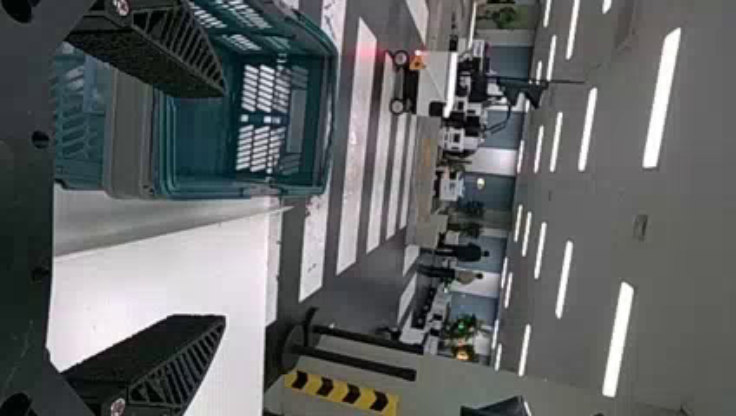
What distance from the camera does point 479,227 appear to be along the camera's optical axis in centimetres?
1385.0

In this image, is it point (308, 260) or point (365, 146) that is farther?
point (365, 146)

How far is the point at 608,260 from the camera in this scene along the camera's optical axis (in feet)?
14.181

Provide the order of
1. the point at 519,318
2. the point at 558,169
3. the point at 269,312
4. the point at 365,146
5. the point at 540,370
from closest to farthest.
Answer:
the point at 269,312
the point at 365,146
the point at 540,370
the point at 558,169
the point at 519,318

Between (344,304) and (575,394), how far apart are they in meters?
2.082

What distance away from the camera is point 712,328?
7.977ft

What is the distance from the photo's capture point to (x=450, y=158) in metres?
10.430

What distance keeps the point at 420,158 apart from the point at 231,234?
21.819 ft

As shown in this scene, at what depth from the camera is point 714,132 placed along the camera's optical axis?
2.679 m

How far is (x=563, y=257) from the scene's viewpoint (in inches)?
249.46

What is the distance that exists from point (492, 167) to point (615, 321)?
10.343 m

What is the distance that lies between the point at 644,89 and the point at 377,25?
2.915 m

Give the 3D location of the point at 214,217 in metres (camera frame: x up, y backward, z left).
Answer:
(-0.016, -0.535, 0.219)

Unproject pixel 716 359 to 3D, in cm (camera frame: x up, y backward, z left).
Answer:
(-97.5, -236.9, -220.2)

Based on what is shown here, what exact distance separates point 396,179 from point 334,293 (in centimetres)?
236.9

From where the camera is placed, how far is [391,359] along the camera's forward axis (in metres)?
3.119

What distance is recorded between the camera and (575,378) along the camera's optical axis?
485.0 centimetres

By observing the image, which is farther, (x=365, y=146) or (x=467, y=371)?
(x=365, y=146)

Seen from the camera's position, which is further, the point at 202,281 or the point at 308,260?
the point at 308,260

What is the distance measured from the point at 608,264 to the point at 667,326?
1.456 metres

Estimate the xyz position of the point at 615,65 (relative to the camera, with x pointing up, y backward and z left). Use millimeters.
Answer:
(1907, -5019, -3326)

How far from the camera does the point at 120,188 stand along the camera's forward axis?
251mm

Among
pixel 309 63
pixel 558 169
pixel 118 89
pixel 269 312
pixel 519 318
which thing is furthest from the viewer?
pixel 519 318
